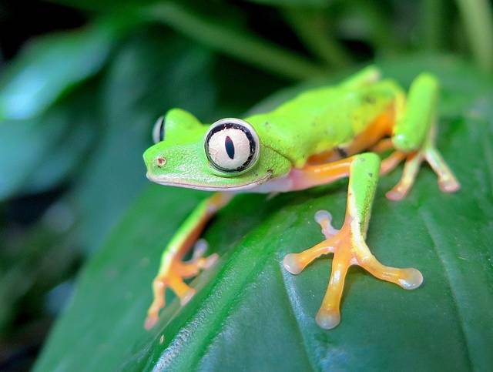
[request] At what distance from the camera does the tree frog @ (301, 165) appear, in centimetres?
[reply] 10.3 centimeters
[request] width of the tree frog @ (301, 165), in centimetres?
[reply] 3.9 centimeters
